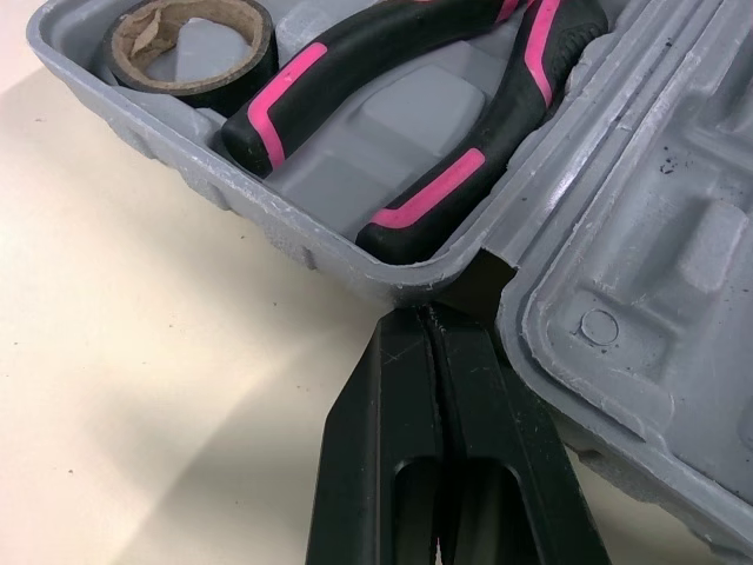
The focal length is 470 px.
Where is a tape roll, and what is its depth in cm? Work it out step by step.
Position in the image: (250, 57)
Endpoints: (105, 58), (275, 58)
Size in the image = 275 - 105 = 170 px
Real size ~ 4.1 cm
Depth = focal length * real size / size in the image = 470 * 4.1 / 170 = 11.3 cm
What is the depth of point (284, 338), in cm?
9.7
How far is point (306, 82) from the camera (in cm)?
10.5
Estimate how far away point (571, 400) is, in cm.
7.7
